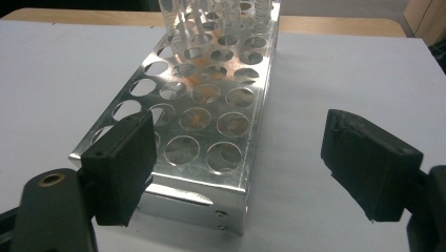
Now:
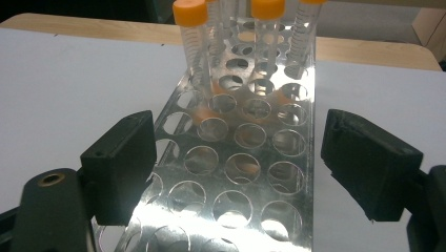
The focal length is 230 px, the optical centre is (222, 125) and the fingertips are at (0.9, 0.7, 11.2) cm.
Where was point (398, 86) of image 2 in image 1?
[363, 51]
